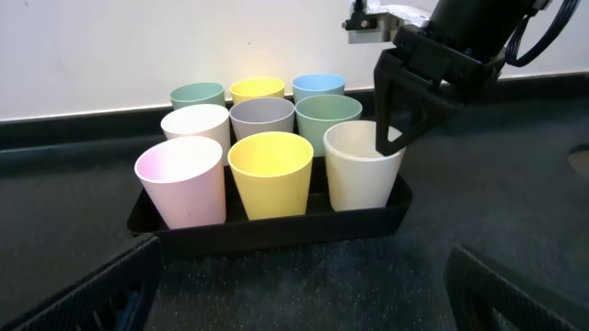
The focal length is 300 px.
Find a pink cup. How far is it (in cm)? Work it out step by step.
Position in the image: (179, 166)
Opposite edges: (176, 139), (186, 226)
Span in the image = √((186 − 176)² + (226 − 139)²) = 88 px
True span ≈ 8.3 cm
Distance = focal length × true span ÷ span in the image = 300 × 8.3 ÷ 88 = 28.3 cm
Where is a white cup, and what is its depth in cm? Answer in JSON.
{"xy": [363, 170], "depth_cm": 25.0}
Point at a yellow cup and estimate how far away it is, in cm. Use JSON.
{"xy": [271, 155], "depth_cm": 29.5}
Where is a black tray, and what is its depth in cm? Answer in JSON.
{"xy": [324, 225], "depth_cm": 27.1}
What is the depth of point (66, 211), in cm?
34.7
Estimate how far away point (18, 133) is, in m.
0.46
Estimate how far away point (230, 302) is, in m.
0.24
